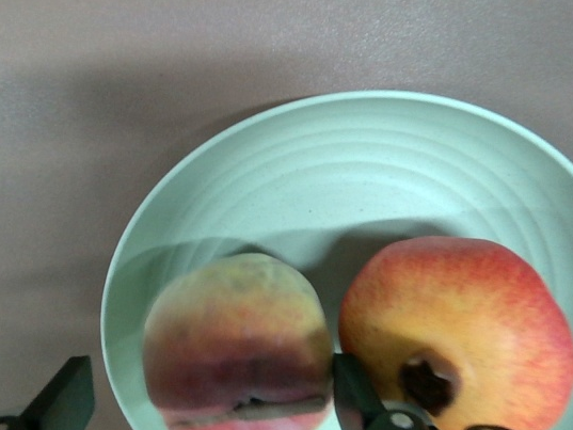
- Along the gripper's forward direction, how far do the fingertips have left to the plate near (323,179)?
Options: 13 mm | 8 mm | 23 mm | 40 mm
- 23 mm
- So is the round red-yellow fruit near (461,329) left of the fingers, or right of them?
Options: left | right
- right
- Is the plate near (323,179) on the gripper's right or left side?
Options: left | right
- right
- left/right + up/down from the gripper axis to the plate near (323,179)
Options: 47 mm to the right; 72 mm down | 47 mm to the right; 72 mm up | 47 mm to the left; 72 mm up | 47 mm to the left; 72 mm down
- 47 mm to the right; 72 mm up
